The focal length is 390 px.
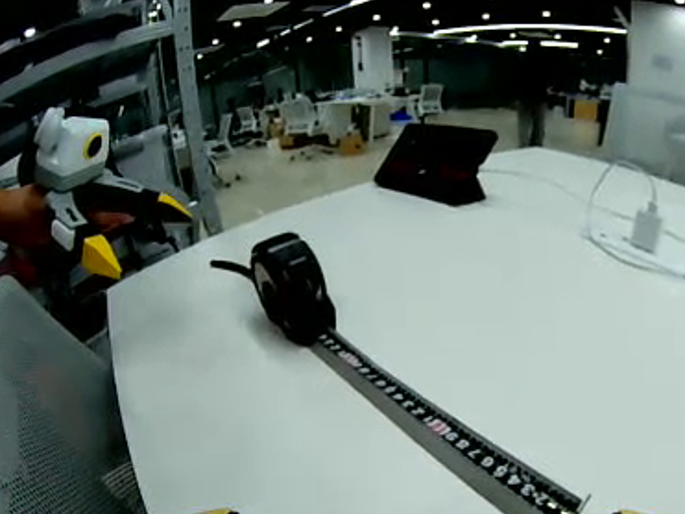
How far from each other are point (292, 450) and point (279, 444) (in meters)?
0.011

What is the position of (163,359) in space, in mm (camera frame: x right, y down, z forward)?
(-187, 95, 362)

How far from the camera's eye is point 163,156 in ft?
3.862

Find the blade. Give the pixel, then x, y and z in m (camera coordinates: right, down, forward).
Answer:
(429,424), at (0.053, 0.105, 0.226)

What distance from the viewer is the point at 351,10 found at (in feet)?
17.462

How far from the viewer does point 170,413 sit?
28.7cm

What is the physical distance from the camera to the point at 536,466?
18.8cm

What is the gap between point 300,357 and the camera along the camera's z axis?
12.39 inches

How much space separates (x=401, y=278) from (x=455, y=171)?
31.1 centimetres

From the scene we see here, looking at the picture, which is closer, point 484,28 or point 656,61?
point 656,61

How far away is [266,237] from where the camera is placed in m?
0.606

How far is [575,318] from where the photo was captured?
0.996ft

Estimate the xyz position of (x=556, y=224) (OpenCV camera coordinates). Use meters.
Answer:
(0.291, -0.053, 0.482)

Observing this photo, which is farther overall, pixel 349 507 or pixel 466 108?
pixel 466 108

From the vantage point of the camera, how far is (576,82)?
14.077ft

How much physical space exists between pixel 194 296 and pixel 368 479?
0.343 m

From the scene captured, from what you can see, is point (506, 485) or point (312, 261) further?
point (312, 261)

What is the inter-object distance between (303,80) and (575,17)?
4.130 m

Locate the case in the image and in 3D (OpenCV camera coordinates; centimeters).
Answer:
(294,283), at (-4.0, 2.1, 32.3)
